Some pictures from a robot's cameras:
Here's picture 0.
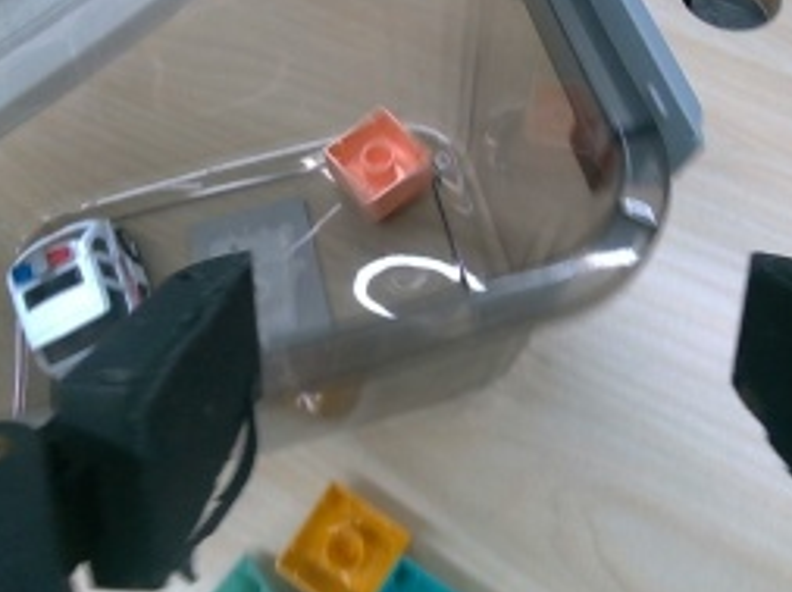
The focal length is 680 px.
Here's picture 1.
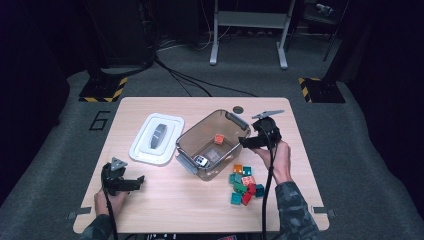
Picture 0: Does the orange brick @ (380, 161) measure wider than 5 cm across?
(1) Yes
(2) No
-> 2
